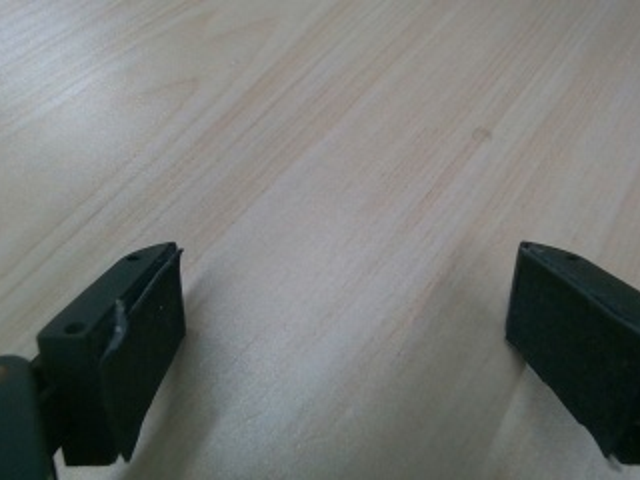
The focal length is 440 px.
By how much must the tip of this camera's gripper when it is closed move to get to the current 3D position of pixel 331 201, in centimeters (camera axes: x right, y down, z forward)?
(-0.2, -1.8, 0.8)

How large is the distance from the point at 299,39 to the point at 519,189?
0.091m

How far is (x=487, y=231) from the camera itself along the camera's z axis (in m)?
0.119

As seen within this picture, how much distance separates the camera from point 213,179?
0.125m

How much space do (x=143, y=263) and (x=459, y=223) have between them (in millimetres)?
82

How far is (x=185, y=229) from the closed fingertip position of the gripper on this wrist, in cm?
4.3

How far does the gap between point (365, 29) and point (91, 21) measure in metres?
0.102

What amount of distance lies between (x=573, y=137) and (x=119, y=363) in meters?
0.140

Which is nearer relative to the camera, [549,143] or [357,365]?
[357,365]

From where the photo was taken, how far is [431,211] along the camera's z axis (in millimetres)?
122

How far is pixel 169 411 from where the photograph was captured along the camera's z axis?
94 millimetres

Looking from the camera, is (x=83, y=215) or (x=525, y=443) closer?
(x=525, y=443)

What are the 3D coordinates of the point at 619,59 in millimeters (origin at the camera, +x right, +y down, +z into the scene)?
(105, -64, 156)

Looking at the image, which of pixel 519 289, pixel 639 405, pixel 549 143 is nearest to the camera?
pixel 639 405

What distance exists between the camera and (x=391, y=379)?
0.099 meters

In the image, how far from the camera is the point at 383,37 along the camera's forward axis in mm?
158

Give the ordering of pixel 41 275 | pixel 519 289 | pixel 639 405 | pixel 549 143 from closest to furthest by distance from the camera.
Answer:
pixel 639 405 < pixel 519 289 < pixel 41 275 < pixel 549 143

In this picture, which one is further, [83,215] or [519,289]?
[83,215]

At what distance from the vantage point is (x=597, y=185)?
0.128 meters

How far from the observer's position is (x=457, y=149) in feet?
0.436

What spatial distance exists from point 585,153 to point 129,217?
135 mm

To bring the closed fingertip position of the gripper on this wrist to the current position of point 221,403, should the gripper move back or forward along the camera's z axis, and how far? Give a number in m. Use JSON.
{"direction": "back", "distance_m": 0.018}

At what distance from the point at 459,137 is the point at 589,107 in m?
0.047

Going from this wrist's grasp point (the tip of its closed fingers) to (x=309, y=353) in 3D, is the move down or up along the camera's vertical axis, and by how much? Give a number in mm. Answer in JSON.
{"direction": "down", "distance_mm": 19}

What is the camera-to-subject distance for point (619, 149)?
13.5 centimetres

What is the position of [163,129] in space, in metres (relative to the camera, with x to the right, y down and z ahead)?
(-0.049, -0.035, 0.133)

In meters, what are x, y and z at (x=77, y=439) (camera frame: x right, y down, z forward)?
(-0.035, 0.029, 0.060)
